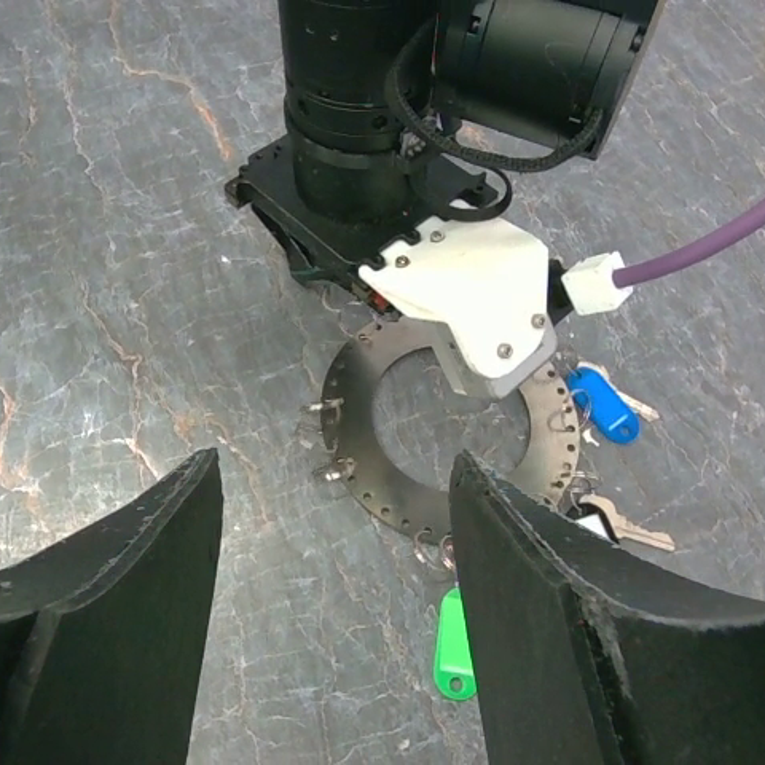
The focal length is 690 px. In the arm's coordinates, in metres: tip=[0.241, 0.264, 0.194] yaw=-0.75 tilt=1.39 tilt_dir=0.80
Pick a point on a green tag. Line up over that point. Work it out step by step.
Green tag: at (456, 681)
Spot straight below the gripper: (285, 617)
Offset right in the image ≈ 0.077 m
Offset up in the image ≈ -0.027 m
Image right, in the arm's axes = (cos(yaw), sin(yaw)) = (cos(-0.75), sin(-0.75)) = (0.732, -0.682)
Image up, in the arm's axes = (-sin(yaw), cos(yaw)) = (0.682, 0.732)
Move = offset right * image right + offset up * image up = 0.077 * (0.732, -0.682) + (-0.027) * (0.682, 0.732) = (0.038, -0.072) m
New position = tip + move = (0.241, 0.264) + (0.038, -0.072) = (0.279, 0.192) m
Distance to move = sqrt(0.038^2 + (-0.072)^2) = 0.081 m
Lined up before the move (within 0.02 m)? 0.081 >= 0.02, so no
